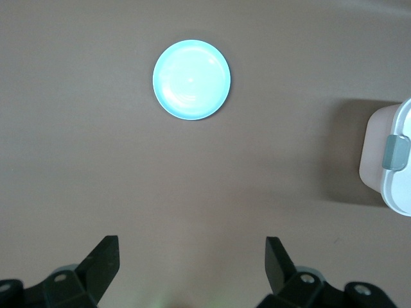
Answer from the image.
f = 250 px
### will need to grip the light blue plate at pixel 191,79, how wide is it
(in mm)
186

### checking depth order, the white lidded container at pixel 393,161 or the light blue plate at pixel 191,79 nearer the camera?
white lidded container

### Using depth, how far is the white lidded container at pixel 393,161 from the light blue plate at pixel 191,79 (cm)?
44.9

